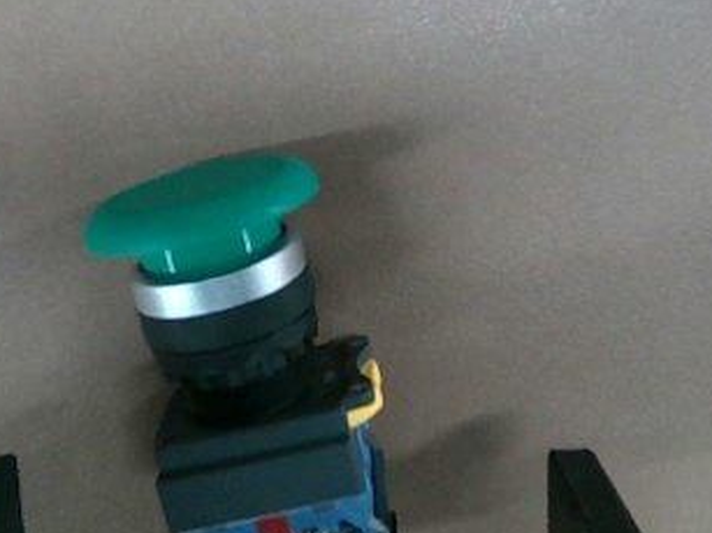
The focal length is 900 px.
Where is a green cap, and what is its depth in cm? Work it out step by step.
Pixel: (195, 221)
Opposite edges: (104, 254), (317, 183)
Span in the image = √((317 - 104)² + (254 - 183)²) = 225 px
Physical span ≈ 3.8 cm
Distance from the camera = focal length × physical span / span in the image = 900 × 3.8 / 225 = 15.2 cm
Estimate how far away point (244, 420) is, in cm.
15.2
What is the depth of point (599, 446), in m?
0.174
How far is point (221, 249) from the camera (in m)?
0.149
